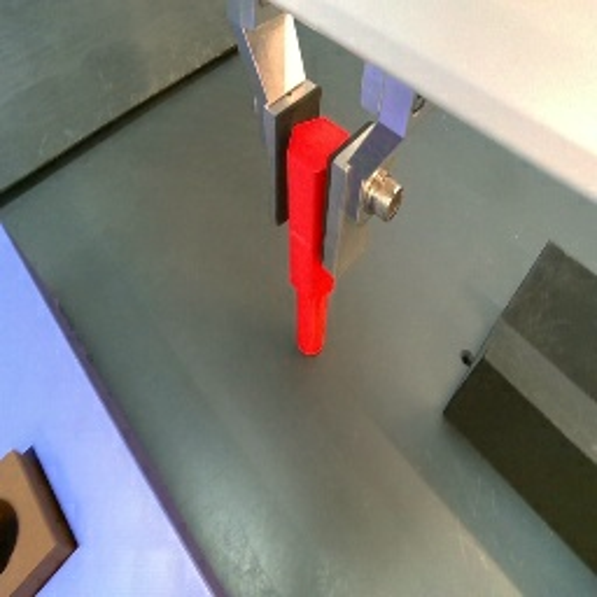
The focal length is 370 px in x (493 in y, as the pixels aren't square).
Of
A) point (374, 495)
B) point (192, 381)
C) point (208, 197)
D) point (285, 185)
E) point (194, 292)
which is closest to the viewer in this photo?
point (285, 185)

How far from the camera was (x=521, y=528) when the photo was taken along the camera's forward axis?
16.6 centimetres

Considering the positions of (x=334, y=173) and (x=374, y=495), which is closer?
(x=334, y=173)

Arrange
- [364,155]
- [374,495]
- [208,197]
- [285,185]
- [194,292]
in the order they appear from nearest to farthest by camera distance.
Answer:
[364,155] < [285,185] < [374,495] < [194,292] < [208,197]

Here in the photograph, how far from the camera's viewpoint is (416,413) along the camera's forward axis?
0.616ft

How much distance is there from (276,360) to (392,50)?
0.145 m

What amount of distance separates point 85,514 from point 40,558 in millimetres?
15

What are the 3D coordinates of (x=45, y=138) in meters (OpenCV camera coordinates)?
(-0.170, -0.084, 0.250)

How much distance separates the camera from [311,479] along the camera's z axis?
17.3 centimetres

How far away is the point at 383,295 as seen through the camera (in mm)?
219

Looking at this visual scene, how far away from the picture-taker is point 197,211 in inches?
9.63

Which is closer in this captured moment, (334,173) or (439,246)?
(334,173)

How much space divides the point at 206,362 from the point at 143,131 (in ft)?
0.529

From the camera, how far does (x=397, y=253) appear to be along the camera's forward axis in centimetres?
23.3

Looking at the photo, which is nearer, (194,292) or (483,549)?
(483,549)

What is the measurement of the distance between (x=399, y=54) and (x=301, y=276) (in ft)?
0.321

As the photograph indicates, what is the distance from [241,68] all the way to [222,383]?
22.2 cm

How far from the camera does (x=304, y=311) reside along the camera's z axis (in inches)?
7.19

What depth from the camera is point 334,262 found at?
0.141 metres

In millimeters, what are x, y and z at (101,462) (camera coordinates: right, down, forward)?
(-64, 41, 123)

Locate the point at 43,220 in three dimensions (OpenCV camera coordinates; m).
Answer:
(-0.164, -0.040, 0.239)

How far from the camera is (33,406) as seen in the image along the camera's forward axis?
0.131m

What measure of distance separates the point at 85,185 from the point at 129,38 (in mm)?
93
